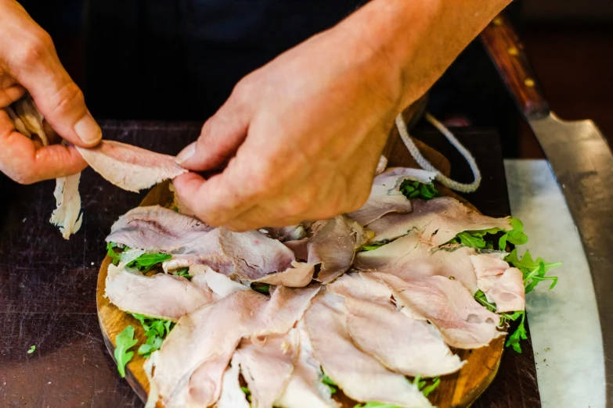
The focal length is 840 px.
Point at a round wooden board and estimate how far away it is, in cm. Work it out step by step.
Pixel: (441, 399)
Opposite edges: (96, 292), (503, 339)
Size in pixels = sqrt((503 - 96)^2 + (339 - 292)^2) = 410 px
True size ≈ 26.1 cm
Depth = focal length * true size / size in pixels = 840 * 26.1 / 410 = 53.5 cm
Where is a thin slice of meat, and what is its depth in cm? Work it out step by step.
Pixel: (434, 222)
Opposite edges: (368, 225), (507, 217)
Size in pixels = sqrt((507 - 368)^2 + (225 - 217)^2) = 139 px
True size ≈ 10.0 cm
Depth = focal length * true size / size in pixels = 840 * 10.0 / 139 = 60.4 cm
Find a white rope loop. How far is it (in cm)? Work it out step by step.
Pixel: (430, 166)
Opposite edges: (396, 117), (477, 187)
Size in pixels = sqrt((477 - 396)^2 + (187 - 117)^2) = 107 px
True size ≈ 8.5 cm
Depth = focal length * true size / size in pixels = 840 * 8.5 / 107 = 66.7 cm
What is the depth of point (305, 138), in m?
0.471
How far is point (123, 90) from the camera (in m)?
0.796
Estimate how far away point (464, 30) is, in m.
0.533
